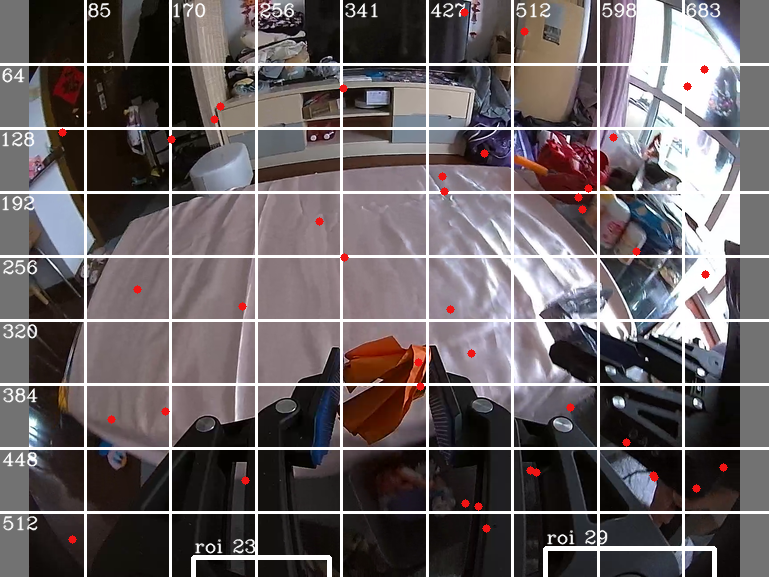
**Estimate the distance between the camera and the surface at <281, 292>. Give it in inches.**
about 14.0 in

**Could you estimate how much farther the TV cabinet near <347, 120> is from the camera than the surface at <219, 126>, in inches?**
about 13.3 in

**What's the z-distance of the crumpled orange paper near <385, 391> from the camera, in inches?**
about 3.5 in

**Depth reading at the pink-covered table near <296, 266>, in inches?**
about 15.1 in

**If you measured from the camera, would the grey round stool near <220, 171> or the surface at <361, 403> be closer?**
the surface at <361, 403>

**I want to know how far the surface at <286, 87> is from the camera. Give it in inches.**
about 46.7 in

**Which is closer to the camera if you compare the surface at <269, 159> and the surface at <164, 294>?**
the surface at <164, 294>

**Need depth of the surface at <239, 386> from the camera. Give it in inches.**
about 10.4 in

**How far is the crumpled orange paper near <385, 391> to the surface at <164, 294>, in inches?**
about 17.4 in

